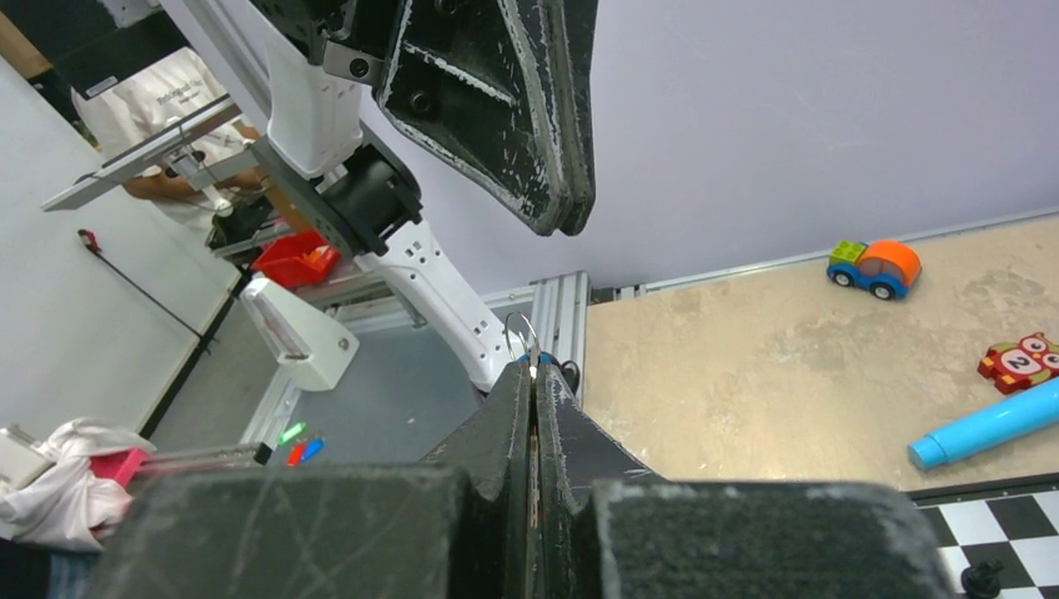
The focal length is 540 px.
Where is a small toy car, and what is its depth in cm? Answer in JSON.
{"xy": [877, 267], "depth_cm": 65.3}
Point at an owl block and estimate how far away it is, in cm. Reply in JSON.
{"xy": [1020, 365], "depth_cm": 53.5}
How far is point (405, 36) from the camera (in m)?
0.161
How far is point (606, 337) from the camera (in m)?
0.784
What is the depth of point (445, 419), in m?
0.766
